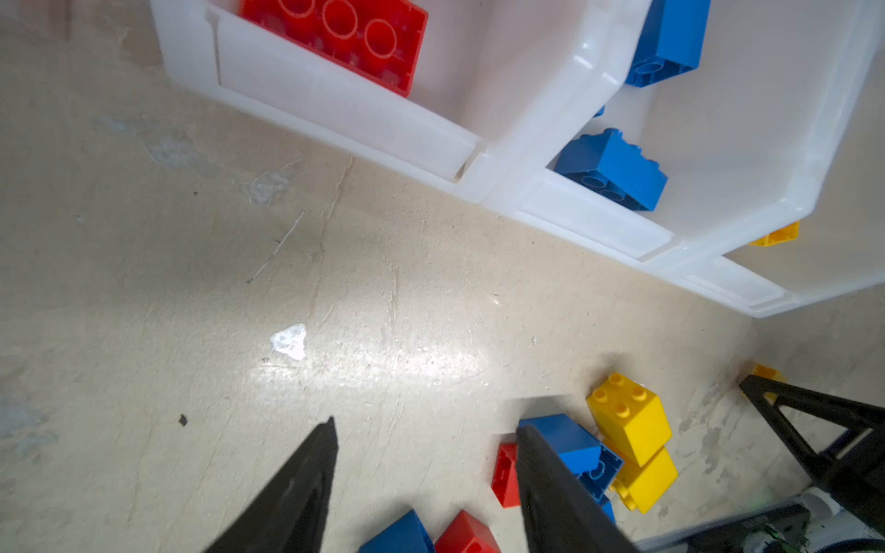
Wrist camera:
Would moving the gripper 53 mm in its pointing direction leave it still before the yellow brick at (625, 406)?
a: Yes
b: No
Answer:
a: Yes
Relative to the hand, does the blue brick at (573, 442) fall on the left or right?
a: right
b: left
Answer:
a: right
What lateral offset do the fingertips have to make up to be aligned with the blue lego at (671, 39)?
a: 124 mm to the right
b: 124 mm to the left
Answer:
a: 124 mm to the right
How far is the yellow brick at (625, 406) displaced sideways from the gripper fingers?
a: 133 mm to the right
b: 133 mm to the left
Answer:
a: 133 mm to the right
What's the along-axis gap between the gripper tips and the blue brick at (573, 442)?
a: 65 mm
b: 32 mm
Answer:
a: 65 mm
Robot, how far forward along the approach axis is the blue lego at (671, 39) from your fingertips?
a: 319 mm
b: 519 mm
c: 121 mm
d: 196 mm
Answer:
c: 121 mm
In the gripper frame, how far must I translate up or down so I'm aligned with the blue lego at (671, 39)?
a: 113 mm up
b: 113 mm down
Answer:
a: 113 mm up
